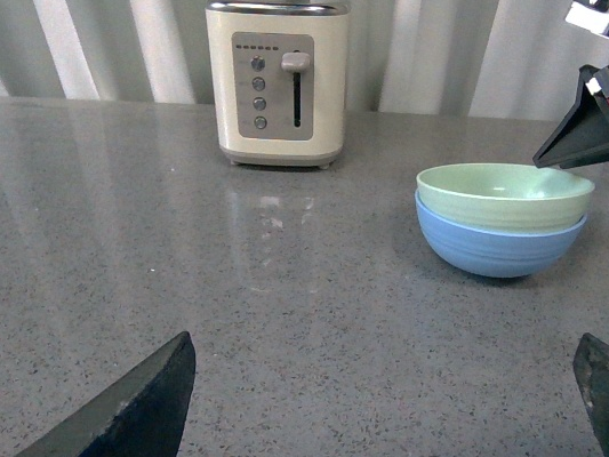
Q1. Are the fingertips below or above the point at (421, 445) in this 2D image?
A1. above

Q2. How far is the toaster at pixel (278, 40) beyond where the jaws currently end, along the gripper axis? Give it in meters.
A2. 0.436

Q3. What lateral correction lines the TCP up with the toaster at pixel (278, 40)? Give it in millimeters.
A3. 69 to the left

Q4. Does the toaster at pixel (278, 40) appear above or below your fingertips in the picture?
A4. above

